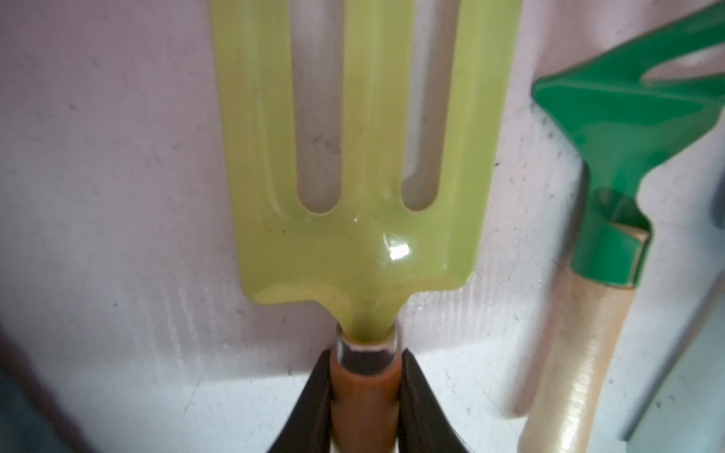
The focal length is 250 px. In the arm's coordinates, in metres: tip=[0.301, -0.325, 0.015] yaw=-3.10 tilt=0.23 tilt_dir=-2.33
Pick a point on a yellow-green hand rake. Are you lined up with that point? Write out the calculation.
Yellow-green hand rake: pixel (353, 254)
Where the gripper would land: (363, 367)
Offset right in the picture ≈ -0.004 m
Offset up in the picture ≈ 0.046 m
Picture right, in the arm's axes = (cos(yaw), sin(yaw)) = (cos(-3.10), sin(-3.10)) = (-0.999, -0.042)
Picture up, in the arm's axes = (-sin(yaw), cos(yaw)) = (0.042, -0.999)
Move = offset right × picture right + offset up × picture up = -0.004 × (-0.999, -0.042) + 0.046 × (0.042, -0.999) = (0.006, -0.046) m
New position = tip + move = (0.301, -0.325) + (0.006, -0.046) = (0.307, -0.371) m
Distance to move = √(0.006² + (-0.046)²) = 0.046 m
Lined up (within 0.02 m)? 0.046 ≥ 0.02, so no
